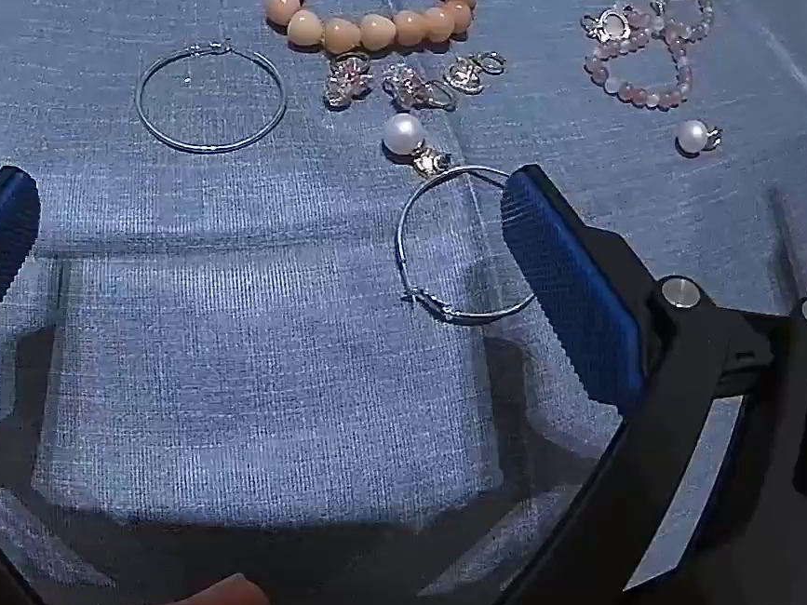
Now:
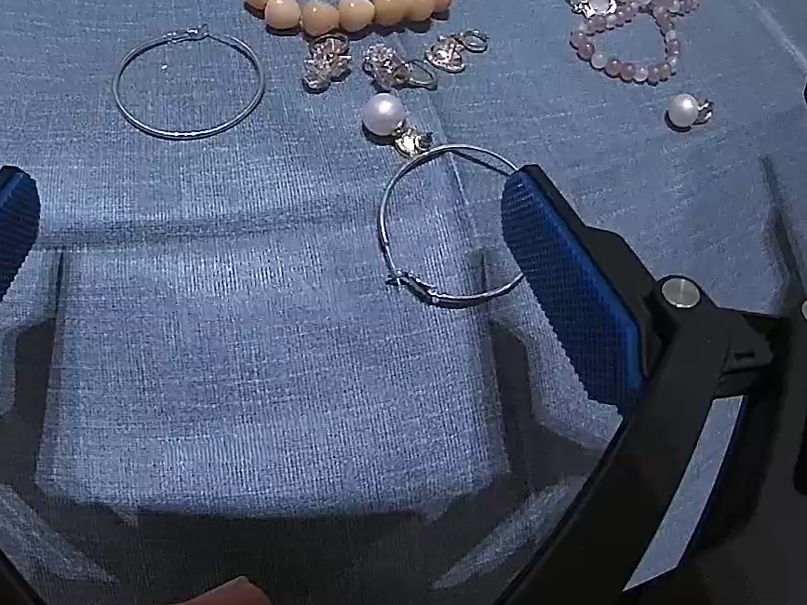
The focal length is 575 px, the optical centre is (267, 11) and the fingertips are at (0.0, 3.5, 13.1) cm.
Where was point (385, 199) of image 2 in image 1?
[403, 217]
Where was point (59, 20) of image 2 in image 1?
[80, 29]
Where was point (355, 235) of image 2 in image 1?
[372, 251]
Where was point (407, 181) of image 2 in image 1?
[424, 200]
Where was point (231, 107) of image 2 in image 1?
[253, 122]
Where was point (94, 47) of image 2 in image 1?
[116, 57]
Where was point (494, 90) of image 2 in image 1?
[510, 112]
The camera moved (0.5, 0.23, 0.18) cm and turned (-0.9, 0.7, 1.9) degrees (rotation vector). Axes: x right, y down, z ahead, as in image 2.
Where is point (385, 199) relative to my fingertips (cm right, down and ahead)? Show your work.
Match in image 1: (403, 217)
Lens distortion: too large to triangulate
Depth ≈ 14.3 cm
Right of the camera ≈ 3.1 cm
Down from the camera ≈ 4.9 cm
From the fingertips = (right, down, depth) - fingertips = (3.1, 4.9, 14.3) - (0.0, 3.5, 13.1) = (3.1, 1.4, 1.2) cm
Between the fingers? maybe
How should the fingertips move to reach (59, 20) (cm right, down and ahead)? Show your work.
Match in image 1: (80, 29)
Lens distortion: too large to triangulate
Depth ≈ 18.8 cm
Right of the camera ≈ -7.1 cm
Down from the camera ≈ 0.3 cm
From the fingertips = (right, down, depth) - fingertips = (-7.1, 0.3, 18.8) - (0.0, 3.5, 13.1) = (-7.1, -3.2, 5.7) cm
Between the fingers? no
